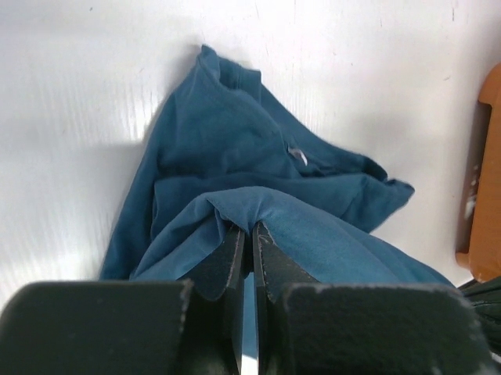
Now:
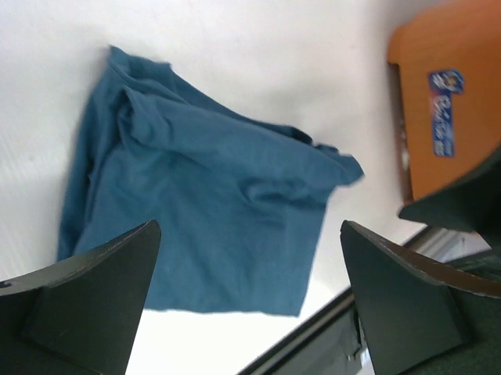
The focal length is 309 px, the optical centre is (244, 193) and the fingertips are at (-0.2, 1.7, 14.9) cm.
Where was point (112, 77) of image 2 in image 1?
[201, 82]
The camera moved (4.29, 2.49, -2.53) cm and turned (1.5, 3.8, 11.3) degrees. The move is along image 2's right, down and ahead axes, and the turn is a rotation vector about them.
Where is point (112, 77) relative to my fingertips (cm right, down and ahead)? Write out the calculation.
Same point in image 1: (201, 82)
Lens distortion: small
Without the rotation = (201, 82) rotated by (-1.5, -3.8, -11.3) degrees = (160, 102)
Shift in x = 160 - 112 = 48 px
Pixels from centre = 160 - 244 = -84 px
Depth = (focal length * move right - pixels from centre * move ahead) / shift = (309 * 4.29 - (-84) * (-2.53)) / 48 = (1325.61 - 212.52) / 48 = 1113.09 / 48 = 23.2 cm
Right of the camera = (x - centre x) * depth / focal length = (112 - 244) * 23.2 / 309 = -9.9 cm
Down from the camera = (y - centre y) * depth / focal length = (77 - 193) * 23.2 / 309 = -8.7 cm
Offset = (right, down, depth) - fingertips = (-9.9, -8.7, 23.2) - (-0.2, 1.7, 14.9) = (-9.7, -10.4, 8.3) cm
Between the fingers? no
